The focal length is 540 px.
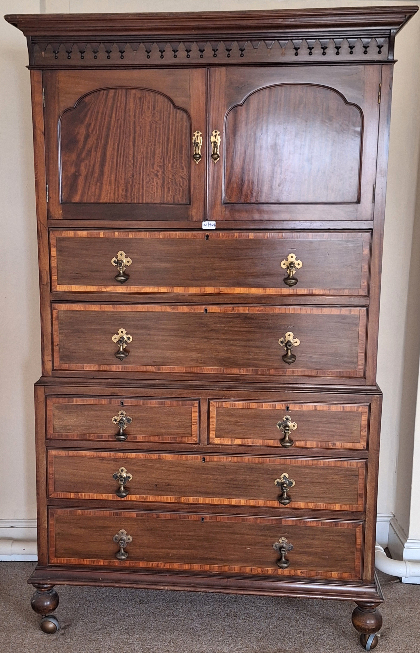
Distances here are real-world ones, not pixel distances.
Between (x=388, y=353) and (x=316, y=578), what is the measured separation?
1127 mm

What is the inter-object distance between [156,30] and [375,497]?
72.7 inches

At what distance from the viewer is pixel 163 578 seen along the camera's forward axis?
83.6 inches

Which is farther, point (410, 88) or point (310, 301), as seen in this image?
point (410, 88)

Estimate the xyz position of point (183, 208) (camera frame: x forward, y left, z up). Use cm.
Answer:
(197, 10, 43)

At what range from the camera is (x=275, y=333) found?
6.58 feet

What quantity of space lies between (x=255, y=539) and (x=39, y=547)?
86 centimetres

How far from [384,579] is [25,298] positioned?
2.21 meters

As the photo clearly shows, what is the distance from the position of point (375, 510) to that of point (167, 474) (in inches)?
31.3

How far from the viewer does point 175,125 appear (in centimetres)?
194

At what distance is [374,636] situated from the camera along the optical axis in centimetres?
213

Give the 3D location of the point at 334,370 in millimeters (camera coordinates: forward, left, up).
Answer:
(2006, -463, -161)

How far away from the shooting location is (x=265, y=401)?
79.8 inches

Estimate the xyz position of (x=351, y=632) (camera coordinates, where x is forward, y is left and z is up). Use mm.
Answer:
(2230, -582, -1262)

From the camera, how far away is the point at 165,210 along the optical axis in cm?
198

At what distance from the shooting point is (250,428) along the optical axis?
205 cm

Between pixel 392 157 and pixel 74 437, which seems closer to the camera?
pixel 74 437

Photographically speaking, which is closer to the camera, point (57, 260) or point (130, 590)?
point (57, 260)

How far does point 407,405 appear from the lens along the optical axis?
8.65ft

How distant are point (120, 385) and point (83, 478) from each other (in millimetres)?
405

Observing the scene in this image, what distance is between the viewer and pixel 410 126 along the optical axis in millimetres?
2484
